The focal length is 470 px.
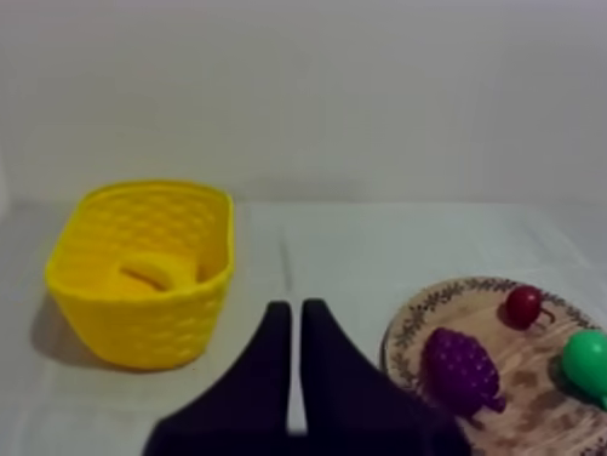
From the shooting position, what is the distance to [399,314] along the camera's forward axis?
55.5 cm

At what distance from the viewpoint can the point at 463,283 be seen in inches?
24.09

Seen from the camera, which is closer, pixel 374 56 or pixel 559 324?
pixel 559 324

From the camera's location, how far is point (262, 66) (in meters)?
0.673

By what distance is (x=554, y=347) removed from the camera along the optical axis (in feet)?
1.714

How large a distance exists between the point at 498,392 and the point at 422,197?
42.5 centimetres

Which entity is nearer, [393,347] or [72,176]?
[393,347]

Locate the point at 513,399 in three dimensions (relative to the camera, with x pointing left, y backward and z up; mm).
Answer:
(-233, -457, -189)

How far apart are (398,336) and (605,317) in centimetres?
34.5

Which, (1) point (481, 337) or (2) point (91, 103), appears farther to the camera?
(2) point (91, 103)

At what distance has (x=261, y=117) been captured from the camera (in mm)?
713

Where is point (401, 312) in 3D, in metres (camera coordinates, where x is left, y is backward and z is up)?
(-0.120, -0.558, -0.102)

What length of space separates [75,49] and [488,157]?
0.718 metres

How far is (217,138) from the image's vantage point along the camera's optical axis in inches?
28.37

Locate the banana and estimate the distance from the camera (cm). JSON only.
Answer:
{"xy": [154, 272], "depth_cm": 59.6}

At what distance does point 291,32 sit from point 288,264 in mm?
341

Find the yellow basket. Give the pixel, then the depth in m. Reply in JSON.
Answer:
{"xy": [143, 318], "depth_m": 0.404}

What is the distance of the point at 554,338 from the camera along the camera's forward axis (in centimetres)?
53.4

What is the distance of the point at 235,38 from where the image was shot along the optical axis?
646mm
